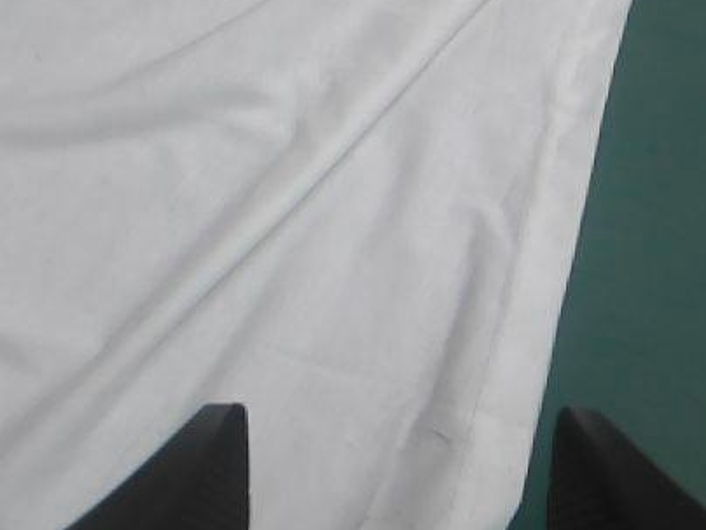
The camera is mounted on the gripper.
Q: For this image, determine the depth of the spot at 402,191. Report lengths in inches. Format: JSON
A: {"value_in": 12.9}
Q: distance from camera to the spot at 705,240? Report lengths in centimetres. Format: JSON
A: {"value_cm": 30.9}
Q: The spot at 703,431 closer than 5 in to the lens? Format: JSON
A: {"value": false}
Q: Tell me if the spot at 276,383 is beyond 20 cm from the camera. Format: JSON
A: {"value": true}
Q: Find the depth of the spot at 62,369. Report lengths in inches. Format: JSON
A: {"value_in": 13.0}
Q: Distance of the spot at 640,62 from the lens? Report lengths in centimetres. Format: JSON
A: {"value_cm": 32.7}
